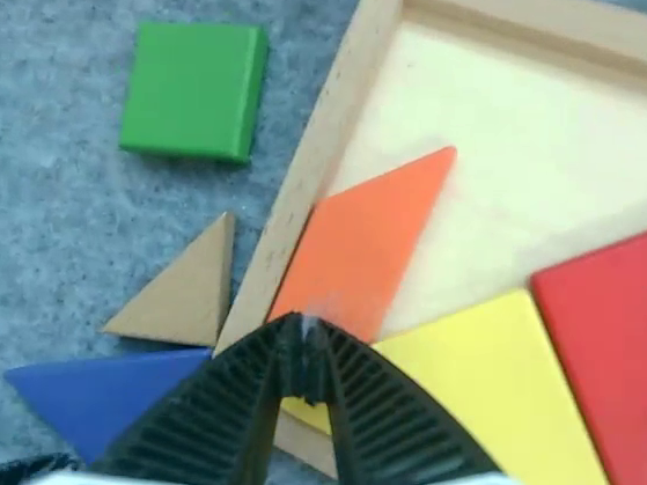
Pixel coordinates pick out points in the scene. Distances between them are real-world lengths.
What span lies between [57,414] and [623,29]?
0.540 ft

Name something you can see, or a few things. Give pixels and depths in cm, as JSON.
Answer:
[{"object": "orange parallelogram", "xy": [368, 243], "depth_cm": 12.1}, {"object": "red triangle", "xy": [626, 346], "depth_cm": 10.6}]

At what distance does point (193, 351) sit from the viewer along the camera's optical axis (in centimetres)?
13.4

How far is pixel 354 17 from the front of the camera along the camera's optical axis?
123mm

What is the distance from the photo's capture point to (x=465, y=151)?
12.1 cm

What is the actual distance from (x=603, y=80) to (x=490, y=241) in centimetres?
4.3

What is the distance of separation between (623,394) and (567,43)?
75 millimetres

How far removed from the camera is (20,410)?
0.516ft

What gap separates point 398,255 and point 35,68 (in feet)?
0.406

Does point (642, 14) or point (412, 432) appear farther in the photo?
point (642, 14)

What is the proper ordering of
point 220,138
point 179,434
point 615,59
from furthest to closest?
point 220,138 > point 615,59 > point 179,434

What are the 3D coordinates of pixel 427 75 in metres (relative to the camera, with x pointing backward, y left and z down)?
(-0.124, -0.025, -0.040)

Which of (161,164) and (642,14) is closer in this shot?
(642,14)

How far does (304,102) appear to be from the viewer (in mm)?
135

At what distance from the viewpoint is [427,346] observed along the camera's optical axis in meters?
0.117

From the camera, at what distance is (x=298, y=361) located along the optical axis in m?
0.111

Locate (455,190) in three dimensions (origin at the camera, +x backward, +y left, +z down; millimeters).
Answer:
(-122, -31, -12)

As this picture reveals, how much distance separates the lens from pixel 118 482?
0.075m
